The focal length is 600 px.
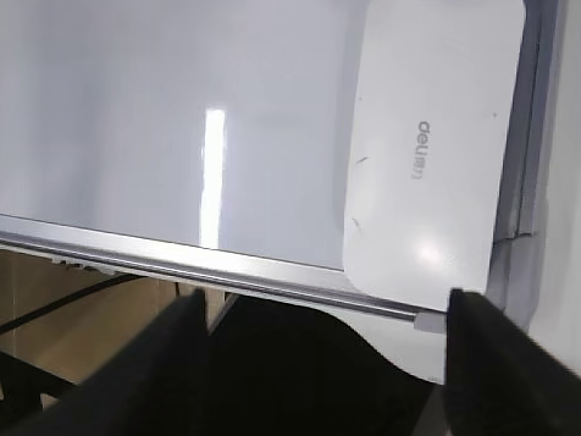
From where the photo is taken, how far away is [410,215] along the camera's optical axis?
23.9 cm

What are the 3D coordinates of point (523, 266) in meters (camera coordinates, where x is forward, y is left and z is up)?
(0.245, -0.097, -0.020)

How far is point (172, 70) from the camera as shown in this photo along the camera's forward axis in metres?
0.315

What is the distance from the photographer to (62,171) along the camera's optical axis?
14.07 inches

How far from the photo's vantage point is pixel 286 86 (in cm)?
28.9

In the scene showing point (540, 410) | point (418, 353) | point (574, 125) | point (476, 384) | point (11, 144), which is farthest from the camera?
point (11, 144)

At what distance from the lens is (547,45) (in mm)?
238

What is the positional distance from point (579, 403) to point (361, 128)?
17.5 cm

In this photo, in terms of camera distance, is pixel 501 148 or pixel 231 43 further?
pixel 231 43

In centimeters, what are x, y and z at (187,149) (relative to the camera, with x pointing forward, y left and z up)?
(31.8, 5.4, 3.6)

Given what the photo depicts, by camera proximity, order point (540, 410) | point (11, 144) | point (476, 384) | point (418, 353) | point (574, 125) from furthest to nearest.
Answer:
point (11, 144), point (418, 353), point (574, 125), point (476, 384), point (540, 410)

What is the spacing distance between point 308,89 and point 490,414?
0.214m

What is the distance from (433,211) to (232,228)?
0.117 metres

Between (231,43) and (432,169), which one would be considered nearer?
(432,169)

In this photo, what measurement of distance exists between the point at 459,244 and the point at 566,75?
0.286 feet

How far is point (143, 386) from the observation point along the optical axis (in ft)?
0.279

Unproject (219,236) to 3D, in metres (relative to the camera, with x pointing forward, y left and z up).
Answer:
(0.317, 0.037, -0.010)

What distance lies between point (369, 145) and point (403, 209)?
0.096ft

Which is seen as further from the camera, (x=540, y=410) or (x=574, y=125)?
(x=574, y=125)

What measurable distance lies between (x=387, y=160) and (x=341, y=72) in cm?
6.0

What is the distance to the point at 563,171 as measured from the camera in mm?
252

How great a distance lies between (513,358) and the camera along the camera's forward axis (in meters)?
0.089

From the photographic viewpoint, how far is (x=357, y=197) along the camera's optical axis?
0.247 m
